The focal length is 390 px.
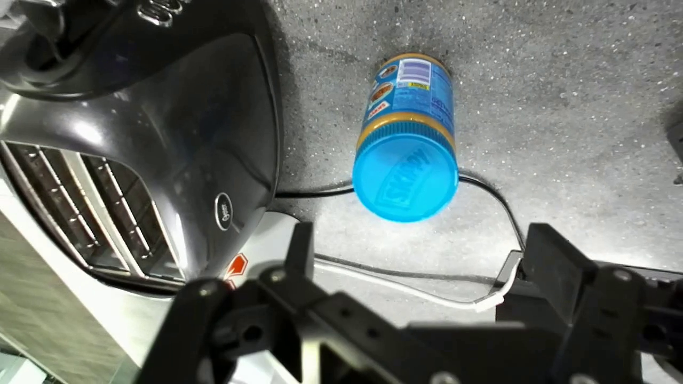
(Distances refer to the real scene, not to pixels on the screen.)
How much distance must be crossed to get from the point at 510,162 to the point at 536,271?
28.2 centimetres

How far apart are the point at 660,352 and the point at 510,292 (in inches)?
18.27

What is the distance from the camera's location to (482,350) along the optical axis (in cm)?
8.8

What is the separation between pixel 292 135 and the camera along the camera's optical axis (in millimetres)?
424

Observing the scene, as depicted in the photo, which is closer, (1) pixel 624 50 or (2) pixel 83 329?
(1) pixel 624 50

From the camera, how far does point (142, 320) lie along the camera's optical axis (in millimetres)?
852

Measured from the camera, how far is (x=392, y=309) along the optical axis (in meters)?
0.637

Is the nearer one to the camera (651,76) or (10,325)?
(651,76)

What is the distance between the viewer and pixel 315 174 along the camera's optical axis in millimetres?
458

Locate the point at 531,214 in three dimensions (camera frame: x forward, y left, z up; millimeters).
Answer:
(454, -216, -24)

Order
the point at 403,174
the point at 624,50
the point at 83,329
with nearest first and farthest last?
the point at 403,174 → the point at 624,50 → the point at 83,329

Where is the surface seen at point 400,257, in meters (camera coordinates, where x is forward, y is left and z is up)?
(0.545, -0.077, -0.089)

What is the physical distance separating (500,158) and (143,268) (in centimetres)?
35.2

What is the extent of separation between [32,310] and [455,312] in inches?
169.36

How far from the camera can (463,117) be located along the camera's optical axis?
14.86 inches

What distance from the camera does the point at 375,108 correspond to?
0.963ft

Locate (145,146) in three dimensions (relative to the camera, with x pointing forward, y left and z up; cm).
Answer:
(23.1, 11.8, 2.8)

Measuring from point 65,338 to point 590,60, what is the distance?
496.5cm

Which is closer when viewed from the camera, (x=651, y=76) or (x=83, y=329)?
(x=651, y=76)

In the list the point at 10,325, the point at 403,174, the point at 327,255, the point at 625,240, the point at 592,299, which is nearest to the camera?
the point at 592,299

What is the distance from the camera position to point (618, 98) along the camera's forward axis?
13.40 inches

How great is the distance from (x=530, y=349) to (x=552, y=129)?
1.108 ft

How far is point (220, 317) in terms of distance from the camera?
0.101 metres
